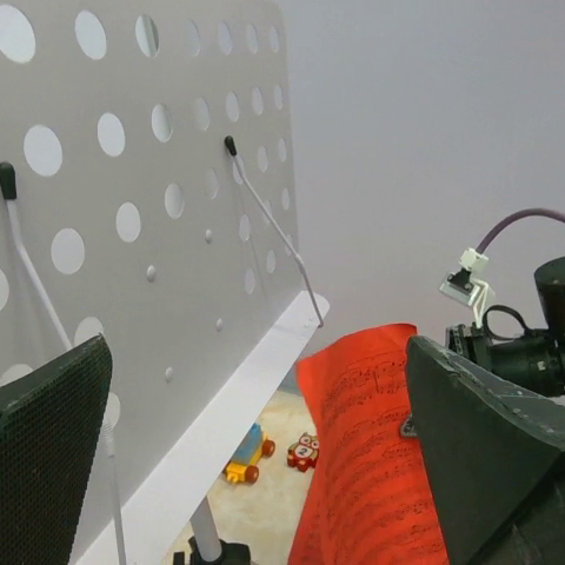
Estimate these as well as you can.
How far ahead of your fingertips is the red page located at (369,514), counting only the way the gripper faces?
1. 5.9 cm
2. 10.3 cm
1.
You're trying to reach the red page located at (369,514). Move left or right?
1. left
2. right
2.
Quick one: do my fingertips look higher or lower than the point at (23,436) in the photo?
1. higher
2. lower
1.
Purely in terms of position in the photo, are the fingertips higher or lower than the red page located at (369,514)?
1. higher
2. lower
1.
